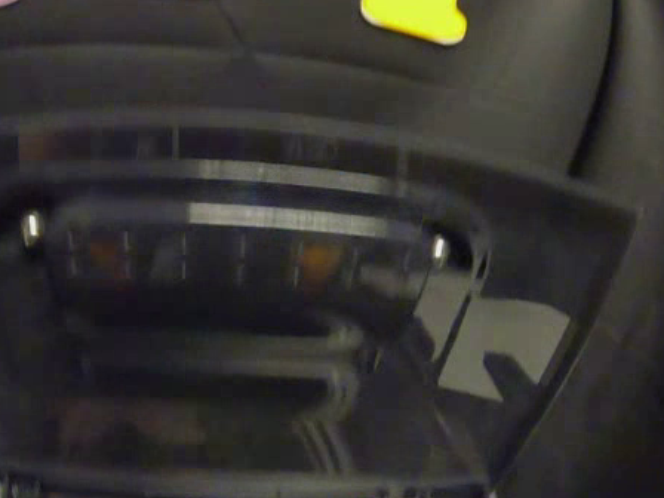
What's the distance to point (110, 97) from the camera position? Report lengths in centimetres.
Roughly 50.2 cm.
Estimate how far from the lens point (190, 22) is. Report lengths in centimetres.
Roughly 49.4 cm.
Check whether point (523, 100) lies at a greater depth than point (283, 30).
Yes.
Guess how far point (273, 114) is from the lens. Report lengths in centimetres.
Roughly 57.3 cm.
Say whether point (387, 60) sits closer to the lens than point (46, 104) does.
No.
